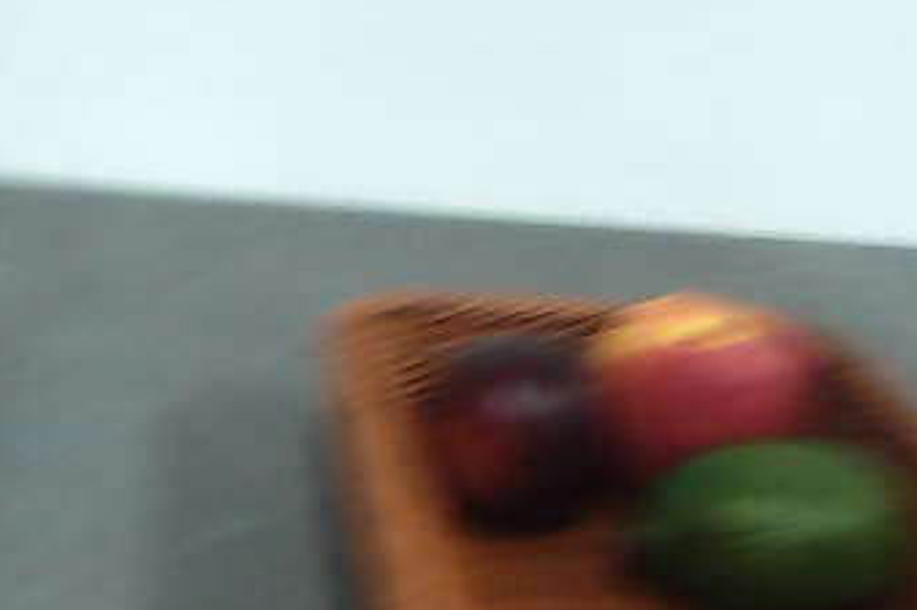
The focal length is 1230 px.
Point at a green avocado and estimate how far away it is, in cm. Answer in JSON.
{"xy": [777, 527], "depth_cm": 35.4}
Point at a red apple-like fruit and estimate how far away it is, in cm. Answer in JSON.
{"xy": [511, 424], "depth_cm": 38.4}
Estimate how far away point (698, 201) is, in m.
0.767
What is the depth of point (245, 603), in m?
0.378
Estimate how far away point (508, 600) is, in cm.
37.7
